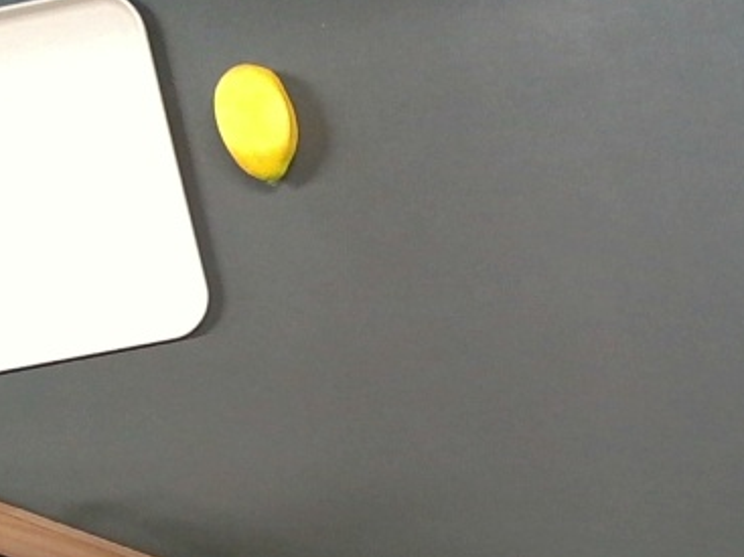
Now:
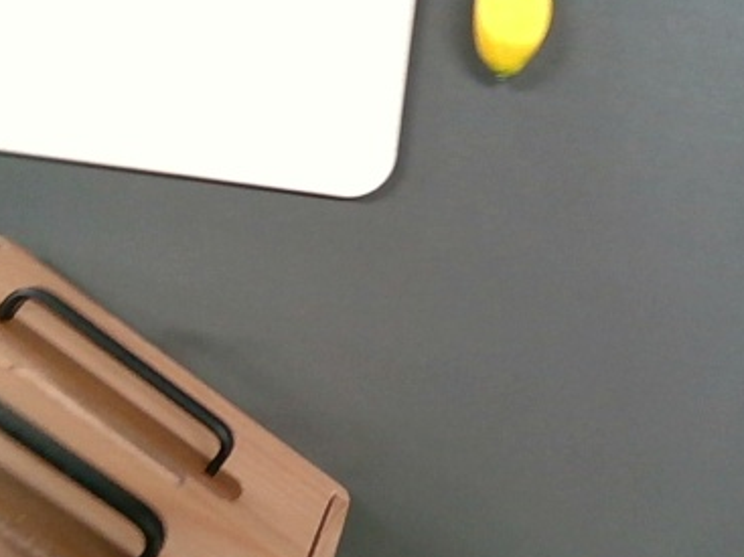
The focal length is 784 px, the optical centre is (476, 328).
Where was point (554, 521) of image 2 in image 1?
out of view
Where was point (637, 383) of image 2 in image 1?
[515, 420]
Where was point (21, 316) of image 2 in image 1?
out of view
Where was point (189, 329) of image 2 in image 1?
[87, 498]
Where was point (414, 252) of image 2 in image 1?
[259, 365]
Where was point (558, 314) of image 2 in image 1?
[414, 380]
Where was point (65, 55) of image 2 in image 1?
out of view
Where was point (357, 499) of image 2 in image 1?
out of view
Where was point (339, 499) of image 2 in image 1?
out of view
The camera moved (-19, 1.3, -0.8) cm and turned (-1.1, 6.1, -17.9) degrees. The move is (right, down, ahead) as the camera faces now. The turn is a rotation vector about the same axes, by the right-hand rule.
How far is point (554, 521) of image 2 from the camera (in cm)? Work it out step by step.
Same point in image 1: out of view, so can't triangulate
Depth by eye ≈ 66.5 cm
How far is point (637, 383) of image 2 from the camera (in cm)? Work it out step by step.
Same point in image 1: (515, 420)
Lens distortion: small
Corrected for the turn = (515, 420) rotated by (1.1, -6.1, 17.9) degrees = (405, 400)
Parallax in x = 405 - 637 = -232 px
Pixels from centre = 405 - 476 = -71 px
Depth = (focal length · move right - pixels from centre · move ahead) / parallax = (784 · (-19) - (-71) · (-0.8)) / (-232) = (-14896 - 56.8) / (-232) = -14952.8 / (-232) = 64.5 cm
